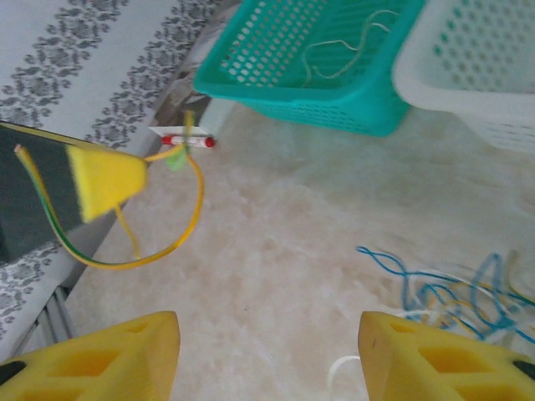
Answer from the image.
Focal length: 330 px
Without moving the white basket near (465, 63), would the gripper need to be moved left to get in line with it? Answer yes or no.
No.

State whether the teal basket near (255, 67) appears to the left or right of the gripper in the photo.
Left.

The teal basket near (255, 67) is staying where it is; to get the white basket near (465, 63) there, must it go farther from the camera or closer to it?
Farther.

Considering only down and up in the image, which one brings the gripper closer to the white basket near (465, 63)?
Up.

